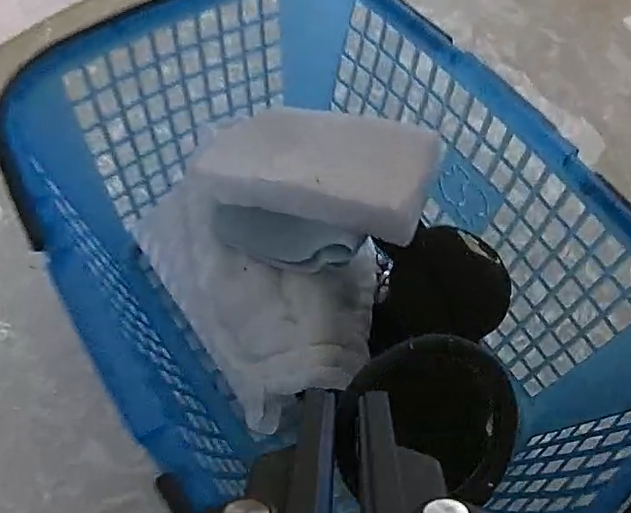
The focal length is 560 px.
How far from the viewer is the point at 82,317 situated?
6.35 inches

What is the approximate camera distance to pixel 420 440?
133 millimetres

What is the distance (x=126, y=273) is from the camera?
0.957 ft

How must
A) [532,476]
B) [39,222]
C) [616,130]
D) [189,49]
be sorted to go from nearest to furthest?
[39,222] → [532,476] → [189,49] → [616,130]

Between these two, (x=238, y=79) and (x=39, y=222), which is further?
(x=238, y=79)

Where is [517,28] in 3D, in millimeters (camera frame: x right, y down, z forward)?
(183, -210, 451)

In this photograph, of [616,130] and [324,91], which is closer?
[324,91]

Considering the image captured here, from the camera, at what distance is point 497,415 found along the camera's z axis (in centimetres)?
12.7

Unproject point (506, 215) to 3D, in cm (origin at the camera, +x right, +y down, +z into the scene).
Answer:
(8.6, -1.8, 23.9)

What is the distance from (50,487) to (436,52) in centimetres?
28.7

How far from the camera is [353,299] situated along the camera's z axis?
0.242m

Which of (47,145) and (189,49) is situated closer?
(47,145)

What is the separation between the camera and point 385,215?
0.204 metres

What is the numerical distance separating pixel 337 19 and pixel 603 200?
151 mm

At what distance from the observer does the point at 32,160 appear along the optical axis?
7.59 inches

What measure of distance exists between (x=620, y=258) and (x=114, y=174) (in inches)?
9.03

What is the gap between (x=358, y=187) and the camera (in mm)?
208

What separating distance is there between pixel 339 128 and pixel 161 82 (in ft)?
0.295

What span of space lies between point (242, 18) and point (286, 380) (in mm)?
172

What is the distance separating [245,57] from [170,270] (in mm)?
115

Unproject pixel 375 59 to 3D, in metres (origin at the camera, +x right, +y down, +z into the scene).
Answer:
(0.028, -0.094, 0.251)

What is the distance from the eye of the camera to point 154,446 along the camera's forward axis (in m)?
0.143

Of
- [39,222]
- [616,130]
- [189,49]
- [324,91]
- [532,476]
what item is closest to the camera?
[39,222]
